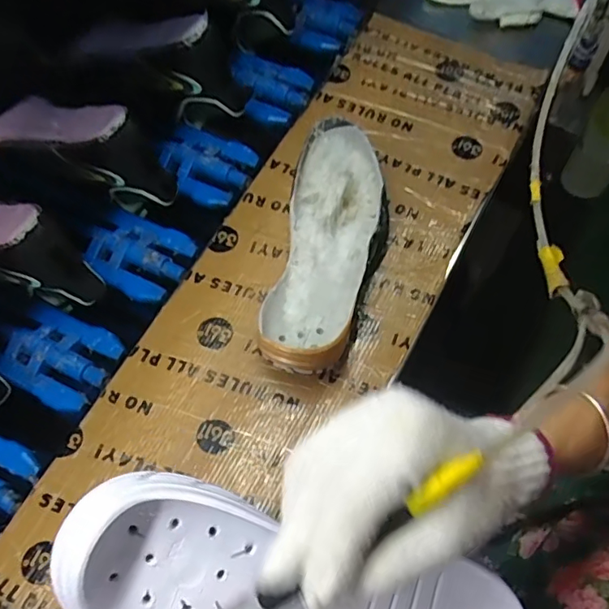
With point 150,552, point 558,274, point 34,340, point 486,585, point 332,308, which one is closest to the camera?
point 150,552

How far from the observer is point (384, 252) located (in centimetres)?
54.1

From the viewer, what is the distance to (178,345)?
49.9 centimetres

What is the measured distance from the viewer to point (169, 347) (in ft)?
1.636

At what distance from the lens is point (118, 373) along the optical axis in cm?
48.7

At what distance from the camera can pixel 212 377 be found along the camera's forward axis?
1.585 ft

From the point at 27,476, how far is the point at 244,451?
21.5 centimetres

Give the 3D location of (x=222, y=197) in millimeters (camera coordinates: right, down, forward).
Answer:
(-94, -114, 643)

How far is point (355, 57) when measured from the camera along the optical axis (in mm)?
688

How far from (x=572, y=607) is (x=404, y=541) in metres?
0.235

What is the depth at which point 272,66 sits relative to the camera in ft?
2.449

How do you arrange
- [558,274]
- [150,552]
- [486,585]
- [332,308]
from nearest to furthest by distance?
[150,552] → [486,585] → [558,274] → [332,308]

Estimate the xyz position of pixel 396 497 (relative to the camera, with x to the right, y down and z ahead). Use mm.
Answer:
(38, 80, 201)

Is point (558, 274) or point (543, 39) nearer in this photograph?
point (558, 274)

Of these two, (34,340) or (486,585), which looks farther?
(34,340)

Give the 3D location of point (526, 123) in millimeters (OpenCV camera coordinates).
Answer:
(253, -195, 627)

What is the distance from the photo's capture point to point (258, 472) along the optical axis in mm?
435

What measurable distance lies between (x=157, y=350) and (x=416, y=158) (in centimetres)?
34.8

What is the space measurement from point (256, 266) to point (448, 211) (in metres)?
0.212

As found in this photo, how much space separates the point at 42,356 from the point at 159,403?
0.151 metres

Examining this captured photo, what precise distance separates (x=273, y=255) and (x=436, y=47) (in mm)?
344

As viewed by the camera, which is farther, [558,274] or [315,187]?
[315,187]

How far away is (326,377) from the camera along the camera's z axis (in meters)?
0.477
